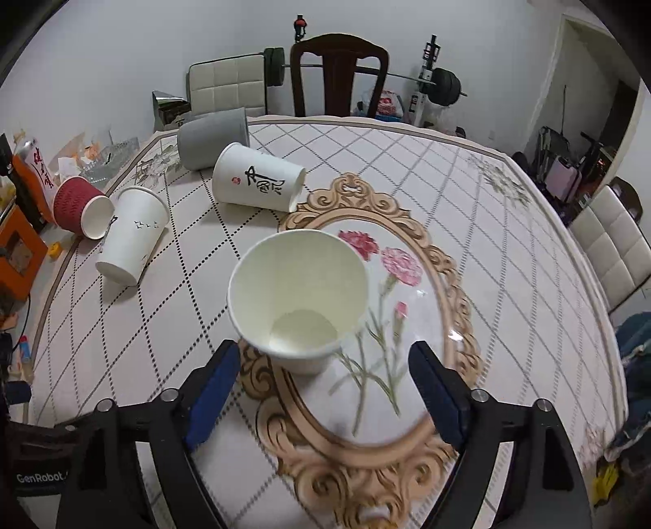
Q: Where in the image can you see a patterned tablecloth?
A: column 467, row 195
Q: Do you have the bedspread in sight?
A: no
